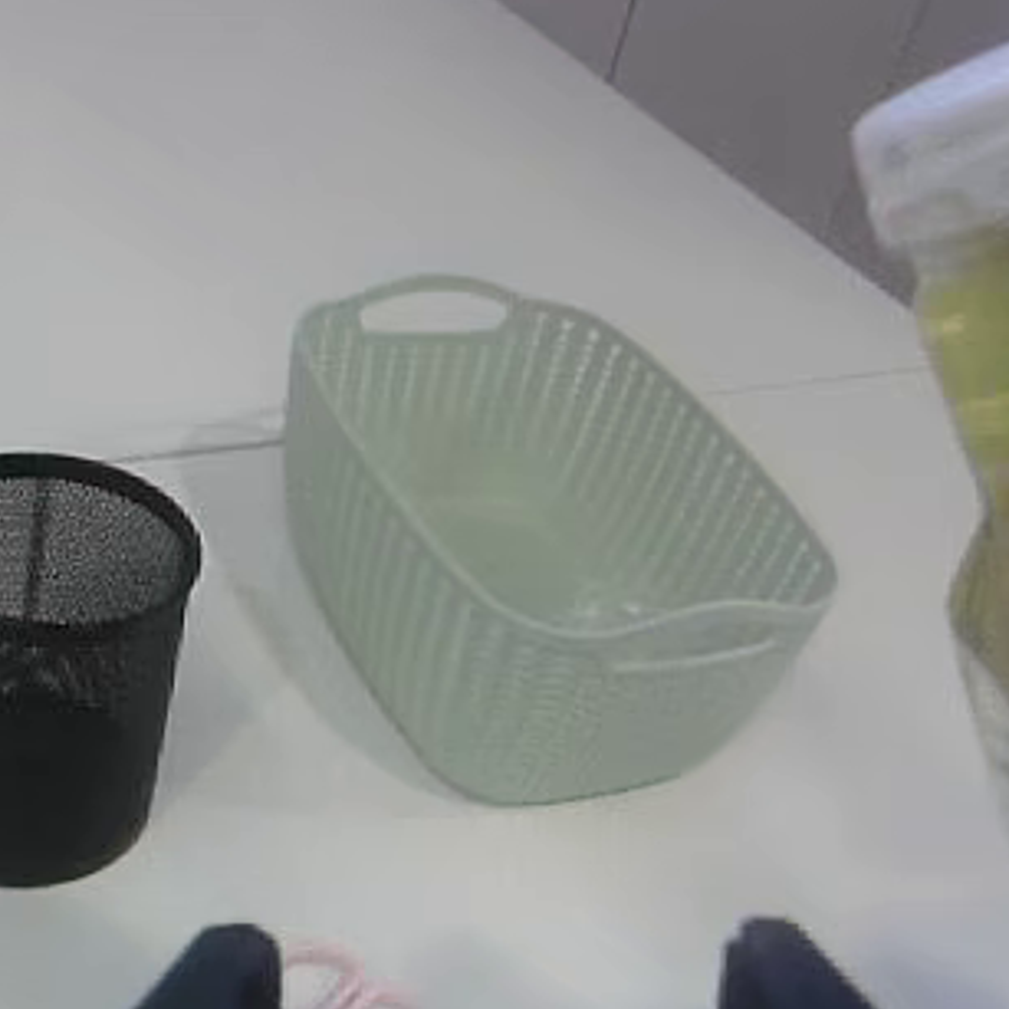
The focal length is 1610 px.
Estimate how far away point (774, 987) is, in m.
0.105
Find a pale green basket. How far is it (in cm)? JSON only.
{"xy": [524, 530], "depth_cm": 69.4}
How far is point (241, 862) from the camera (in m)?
0.512
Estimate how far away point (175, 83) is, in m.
0.989
